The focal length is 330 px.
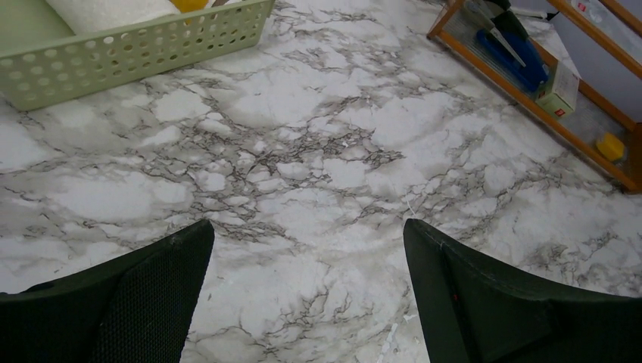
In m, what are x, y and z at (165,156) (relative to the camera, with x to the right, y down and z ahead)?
(-0.166, -0.031, 0.341)

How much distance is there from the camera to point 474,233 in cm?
45.5

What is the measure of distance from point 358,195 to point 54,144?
319mm

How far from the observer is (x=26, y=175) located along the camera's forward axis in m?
0.292

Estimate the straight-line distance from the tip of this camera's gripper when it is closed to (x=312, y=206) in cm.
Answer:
23.2

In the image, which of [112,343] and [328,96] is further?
[328,96]

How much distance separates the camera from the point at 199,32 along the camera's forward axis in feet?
1.151

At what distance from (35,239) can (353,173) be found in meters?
0.322

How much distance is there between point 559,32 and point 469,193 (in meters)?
0.562

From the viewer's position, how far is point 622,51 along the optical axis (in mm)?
466

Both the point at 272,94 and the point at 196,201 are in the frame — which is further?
the point at 272,94

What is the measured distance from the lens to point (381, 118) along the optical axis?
470mm

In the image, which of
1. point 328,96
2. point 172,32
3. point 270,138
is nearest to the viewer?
point 172,32

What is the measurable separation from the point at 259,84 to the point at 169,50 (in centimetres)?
10.8

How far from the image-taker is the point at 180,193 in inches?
13.14

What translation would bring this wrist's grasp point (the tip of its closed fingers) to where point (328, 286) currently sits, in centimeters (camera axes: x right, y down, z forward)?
(1.2, 9.0, 20.4)

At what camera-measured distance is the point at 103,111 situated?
335 millimetres

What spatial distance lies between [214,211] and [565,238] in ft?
1.748

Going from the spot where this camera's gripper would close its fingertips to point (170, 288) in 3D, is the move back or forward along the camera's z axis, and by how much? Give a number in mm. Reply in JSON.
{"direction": "back", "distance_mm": 43}

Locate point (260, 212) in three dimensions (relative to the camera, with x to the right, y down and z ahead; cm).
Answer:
(-6.9, 3.0, 35.6)

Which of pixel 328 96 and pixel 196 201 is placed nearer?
pixel 196 201

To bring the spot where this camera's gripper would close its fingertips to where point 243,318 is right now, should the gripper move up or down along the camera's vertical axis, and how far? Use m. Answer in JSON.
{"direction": "down", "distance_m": 0.109}

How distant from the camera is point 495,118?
56.4cm

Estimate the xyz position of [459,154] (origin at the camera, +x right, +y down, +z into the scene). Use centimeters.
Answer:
(20.8, -4.7, 50.0)

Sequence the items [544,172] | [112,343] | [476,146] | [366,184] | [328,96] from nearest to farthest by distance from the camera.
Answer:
[112,343], [366,184], [328,96], [476,146], [544,172]

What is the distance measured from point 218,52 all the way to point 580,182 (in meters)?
0.641

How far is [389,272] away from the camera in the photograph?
0.386 metres
